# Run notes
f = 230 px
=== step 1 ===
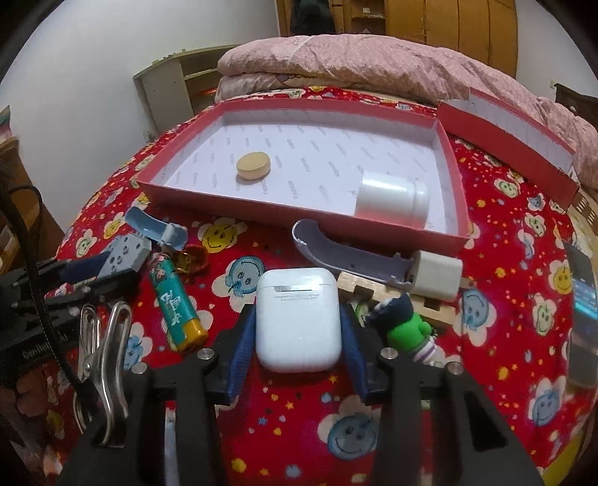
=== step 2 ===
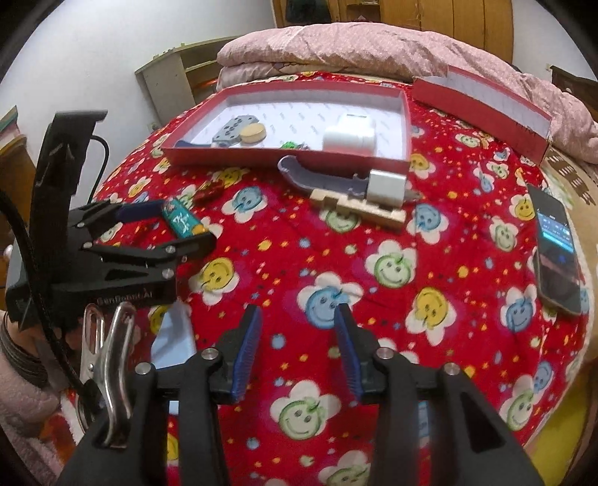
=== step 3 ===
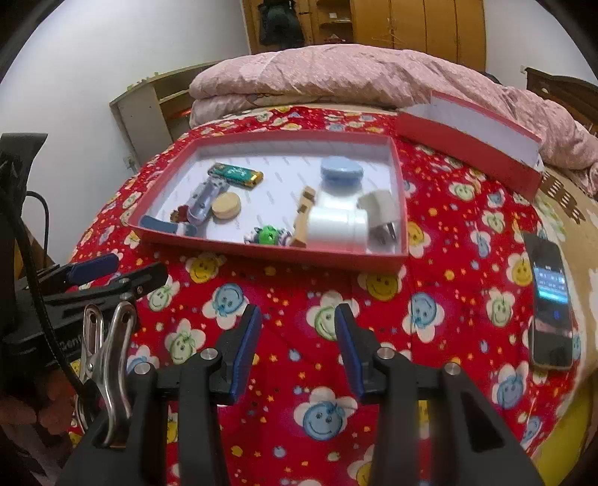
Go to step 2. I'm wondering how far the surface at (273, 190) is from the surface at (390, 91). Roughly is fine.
approx. 22 cm
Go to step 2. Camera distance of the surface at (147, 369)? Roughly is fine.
approx. 6 cm
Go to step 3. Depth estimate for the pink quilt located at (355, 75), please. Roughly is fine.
approx. 50 cm
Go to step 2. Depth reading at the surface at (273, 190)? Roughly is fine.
approx. 20 cm
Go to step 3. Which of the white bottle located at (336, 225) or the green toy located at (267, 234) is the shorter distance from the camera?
the white bottle
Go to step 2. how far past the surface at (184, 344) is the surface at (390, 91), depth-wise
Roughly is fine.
approx. 11 cm
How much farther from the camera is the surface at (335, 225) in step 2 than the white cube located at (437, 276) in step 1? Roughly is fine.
6 cm
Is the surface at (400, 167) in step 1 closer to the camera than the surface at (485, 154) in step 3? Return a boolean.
true
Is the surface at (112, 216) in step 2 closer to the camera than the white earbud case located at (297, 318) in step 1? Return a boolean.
false
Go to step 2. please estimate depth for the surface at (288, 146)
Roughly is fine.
approx. 20 cm
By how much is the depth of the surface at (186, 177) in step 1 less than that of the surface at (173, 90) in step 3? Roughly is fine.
83 cm
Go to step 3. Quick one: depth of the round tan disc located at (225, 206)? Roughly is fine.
approx. 22 cm
